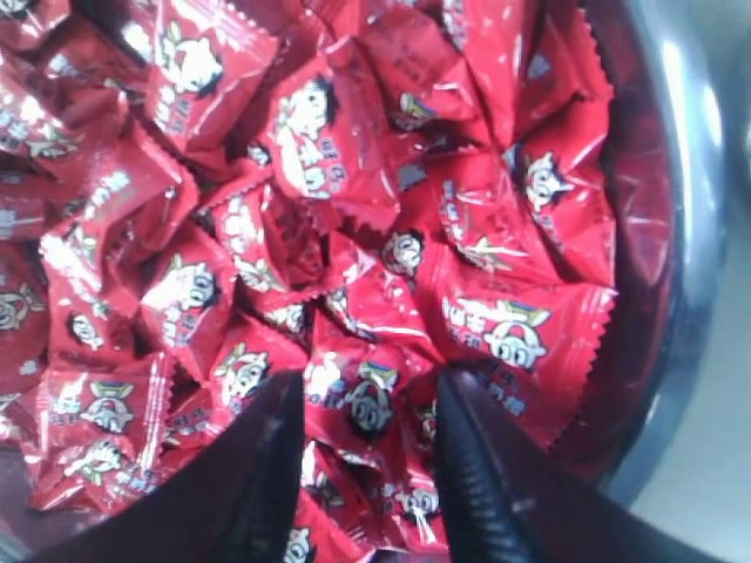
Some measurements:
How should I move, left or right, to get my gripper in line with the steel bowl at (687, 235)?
right

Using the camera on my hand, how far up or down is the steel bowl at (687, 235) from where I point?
up 1.5 inches

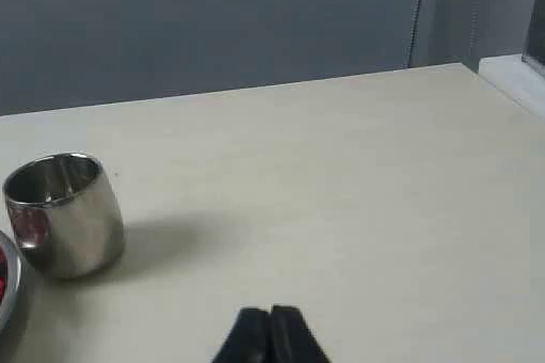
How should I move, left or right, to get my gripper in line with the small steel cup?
left

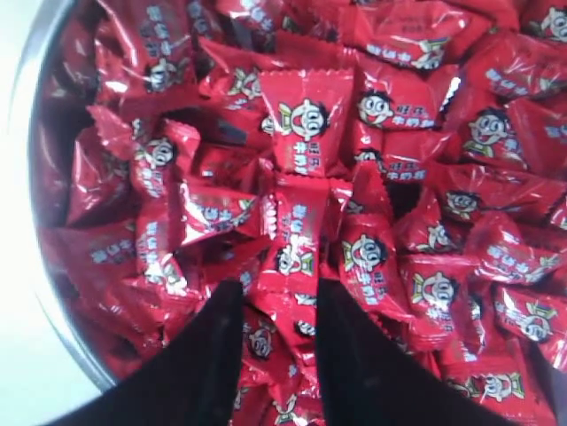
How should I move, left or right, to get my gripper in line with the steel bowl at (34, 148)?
left

